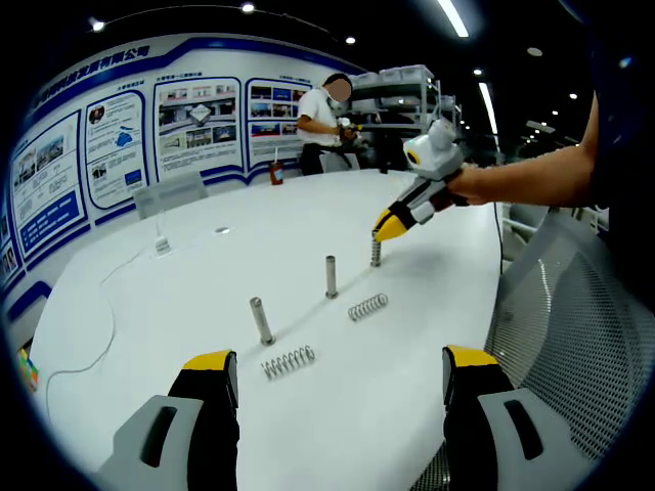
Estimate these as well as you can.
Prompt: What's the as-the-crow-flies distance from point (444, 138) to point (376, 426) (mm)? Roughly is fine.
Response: 329

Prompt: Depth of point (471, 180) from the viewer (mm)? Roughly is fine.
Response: 255

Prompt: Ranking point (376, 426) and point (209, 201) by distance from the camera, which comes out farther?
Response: point (209, 201)

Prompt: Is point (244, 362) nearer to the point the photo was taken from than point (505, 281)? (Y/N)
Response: Y

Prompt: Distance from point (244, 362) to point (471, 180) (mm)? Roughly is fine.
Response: 367

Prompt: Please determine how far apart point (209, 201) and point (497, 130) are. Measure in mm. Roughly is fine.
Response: 5123

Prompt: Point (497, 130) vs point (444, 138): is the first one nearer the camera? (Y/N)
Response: N

